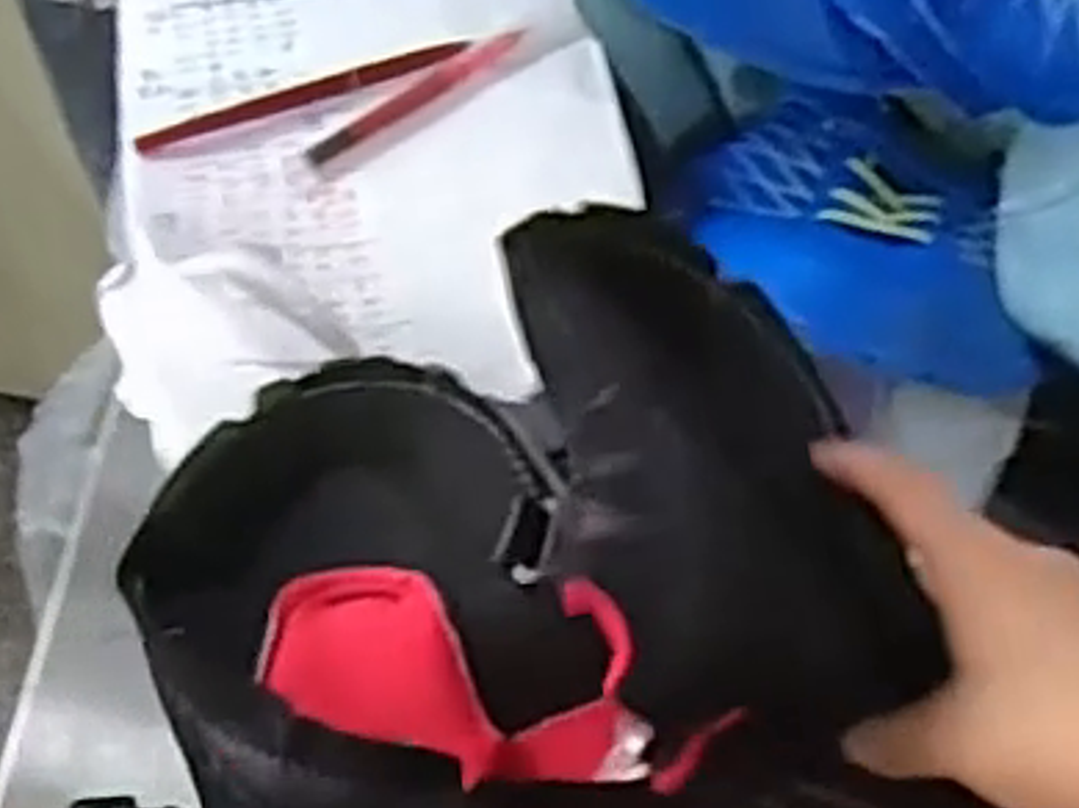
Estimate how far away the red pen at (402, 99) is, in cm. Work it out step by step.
Edges: (307, 160), (527, 31)
Actual size across the line of sight ≈ 10.1 cm
Size in the image = √((527 - 307)² + (160 - 31)²) = 255 px
Focal length ≈ 1630 px
Distance from the camera = focal length × actual size / size in the image = 1630 × 10.1 / 255 = 64.6 cm
